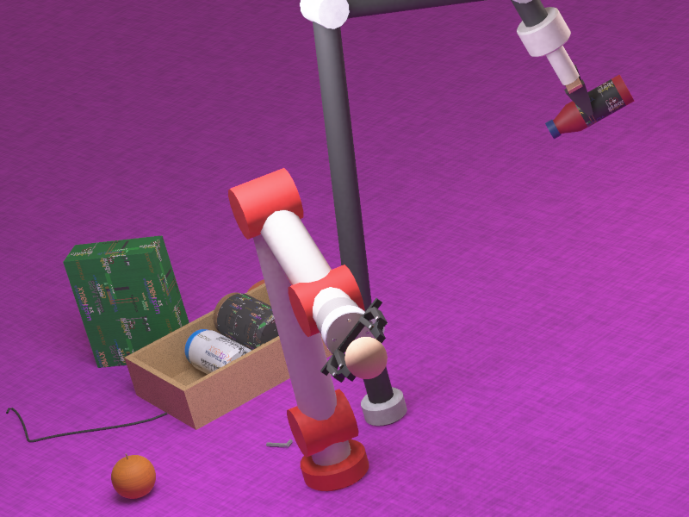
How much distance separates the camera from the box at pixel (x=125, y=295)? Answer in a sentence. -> The camera is separated from the box at pixel (x=125, y=295) by 442 cm.
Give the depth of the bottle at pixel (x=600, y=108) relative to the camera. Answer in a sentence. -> The range from the camera to the bottle at pixel (x=600, y=108) is 411 cm.
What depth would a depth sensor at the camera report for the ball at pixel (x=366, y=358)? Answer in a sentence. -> The ball at pixel (x=366, y=358) has a depth from the camera of 347 cm.
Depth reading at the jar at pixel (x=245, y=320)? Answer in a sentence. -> The jar at pixel (x=245, y=320) has a depth from the camera of 432 cm.
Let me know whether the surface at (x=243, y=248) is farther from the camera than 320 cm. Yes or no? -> yes
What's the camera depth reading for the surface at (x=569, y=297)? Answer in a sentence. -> The surface at (x=569, y=297) appears at a camera distance of 431 cm.
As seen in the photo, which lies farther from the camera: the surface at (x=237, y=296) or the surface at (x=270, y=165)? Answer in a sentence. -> Of the surface at (x=237, y=296) and the surface at (x=270, y=165), the more remote from the camera is the surface at (x=270, y=165).
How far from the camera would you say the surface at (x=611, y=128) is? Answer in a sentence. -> The camera is separated from the surface at (x=611, y=128) by 487 cm.
